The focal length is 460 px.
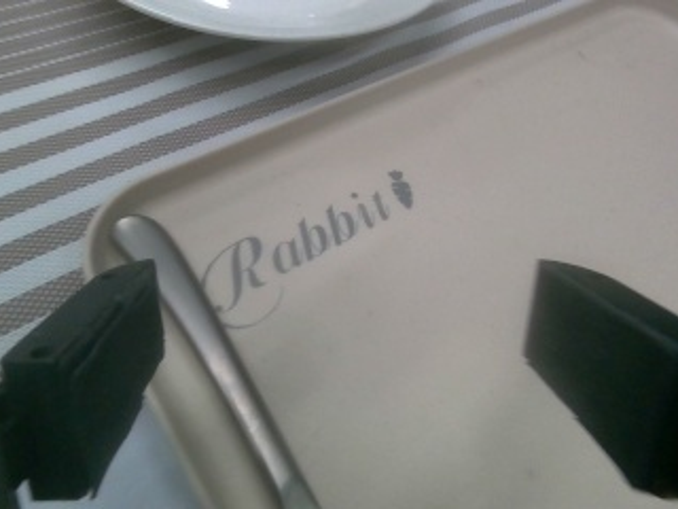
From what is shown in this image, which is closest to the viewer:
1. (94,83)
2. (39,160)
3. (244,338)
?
(244,338)

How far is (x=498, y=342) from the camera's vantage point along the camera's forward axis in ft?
0.568

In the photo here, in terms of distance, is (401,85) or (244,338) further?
(401,85)

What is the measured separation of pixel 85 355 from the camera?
64 mm

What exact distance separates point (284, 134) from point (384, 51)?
0.093 meters

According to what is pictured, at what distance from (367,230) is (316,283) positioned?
0.033 metres

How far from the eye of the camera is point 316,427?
145 mm

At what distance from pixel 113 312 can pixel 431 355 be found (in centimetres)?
11.8

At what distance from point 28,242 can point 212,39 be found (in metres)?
0.139

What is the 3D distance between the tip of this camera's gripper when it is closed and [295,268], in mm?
60

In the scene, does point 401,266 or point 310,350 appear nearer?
point 310,350

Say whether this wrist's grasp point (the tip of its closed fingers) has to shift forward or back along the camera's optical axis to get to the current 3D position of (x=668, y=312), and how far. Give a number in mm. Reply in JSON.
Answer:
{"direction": "back", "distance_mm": 38}

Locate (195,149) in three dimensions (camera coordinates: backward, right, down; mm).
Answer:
(-194, -62, -45)

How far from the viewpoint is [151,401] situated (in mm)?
133

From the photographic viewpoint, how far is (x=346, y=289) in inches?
6.74

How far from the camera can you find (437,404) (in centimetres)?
15.7

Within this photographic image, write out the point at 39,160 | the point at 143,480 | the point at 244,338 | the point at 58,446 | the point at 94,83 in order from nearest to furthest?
the point at 58,446 → the point at 143,480 → the point at 244,338 → the point at 39,160 → the point at 94,83

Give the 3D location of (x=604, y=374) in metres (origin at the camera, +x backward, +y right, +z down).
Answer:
(-0.078, 0.043, 0.019)

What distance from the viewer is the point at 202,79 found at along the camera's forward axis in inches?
8.51

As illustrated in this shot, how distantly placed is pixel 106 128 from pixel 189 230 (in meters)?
0.067

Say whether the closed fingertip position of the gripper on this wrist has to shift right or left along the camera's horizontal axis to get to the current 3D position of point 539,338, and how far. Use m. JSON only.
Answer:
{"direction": "right", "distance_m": 0.039}

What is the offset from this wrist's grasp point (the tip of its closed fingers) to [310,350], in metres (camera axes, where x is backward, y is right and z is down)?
(-0.043, -0.010, 0.025)

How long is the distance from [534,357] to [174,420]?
0.332ft

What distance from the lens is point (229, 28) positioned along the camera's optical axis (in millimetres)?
187

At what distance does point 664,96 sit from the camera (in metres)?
0.271

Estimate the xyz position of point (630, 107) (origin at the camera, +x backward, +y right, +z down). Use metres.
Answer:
(-0.260, 0.155, -0.079)

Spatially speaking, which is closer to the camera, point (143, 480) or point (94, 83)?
point (143, 480)
